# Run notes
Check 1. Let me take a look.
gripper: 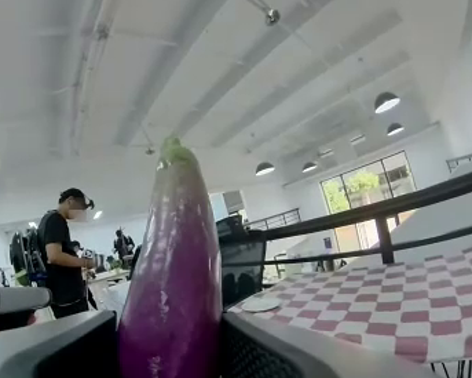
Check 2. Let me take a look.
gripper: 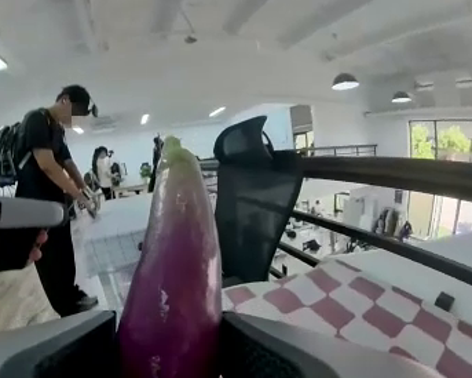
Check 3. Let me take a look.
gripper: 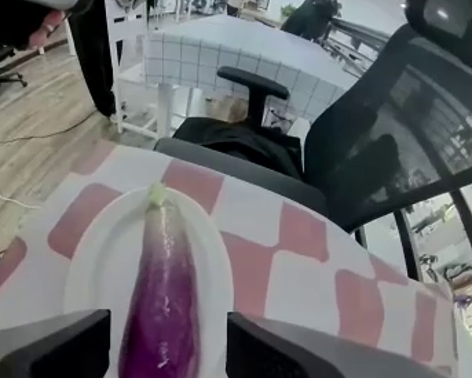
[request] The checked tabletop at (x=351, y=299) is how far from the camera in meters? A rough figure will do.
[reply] The checked tabletop at (x=351, y=299) sits 0.2m from the camera.
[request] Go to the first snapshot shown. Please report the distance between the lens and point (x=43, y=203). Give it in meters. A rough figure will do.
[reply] From the lens, point (x=43, y=203) is about 3.0m away.
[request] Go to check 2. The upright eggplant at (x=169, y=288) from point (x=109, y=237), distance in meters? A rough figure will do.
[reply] The upright eggplant at (x=169, y=288) and point (x=109, y=237) are 1.0m apart.
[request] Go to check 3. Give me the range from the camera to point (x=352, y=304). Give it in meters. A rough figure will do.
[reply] The camera sees point (x=352, y=304) at a depth of 0.2m.
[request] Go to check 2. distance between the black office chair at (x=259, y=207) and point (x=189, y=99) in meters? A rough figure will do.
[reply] The direct distance between the black office chair at (x=259, y=207) and point (x=189, y=99) works out to 4.1m.
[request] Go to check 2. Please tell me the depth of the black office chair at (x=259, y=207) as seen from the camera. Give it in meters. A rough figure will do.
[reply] From the look of it, the black office chair at (x=259, y=207) is 0.8m from the camera.
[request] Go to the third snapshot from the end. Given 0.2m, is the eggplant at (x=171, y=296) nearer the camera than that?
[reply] yep
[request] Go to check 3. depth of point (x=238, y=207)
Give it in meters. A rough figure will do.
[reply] The depth of point (x=238, y=207) is 0.2m.
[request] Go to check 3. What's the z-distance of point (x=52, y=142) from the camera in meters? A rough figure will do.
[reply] Along the camera's viewing axis, point (x=52, y=142) is 1.1m out.
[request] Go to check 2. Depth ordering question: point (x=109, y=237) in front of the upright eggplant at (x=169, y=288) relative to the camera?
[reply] nope
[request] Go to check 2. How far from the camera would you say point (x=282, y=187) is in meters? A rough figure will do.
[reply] Point (x=282, y=187) sits 0.7m from the camera.
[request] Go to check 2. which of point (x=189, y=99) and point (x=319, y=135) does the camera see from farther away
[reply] Given point (x=189, y=99) and point (x=319, y=135), the farther one from the lens is point (x=319, y=135).
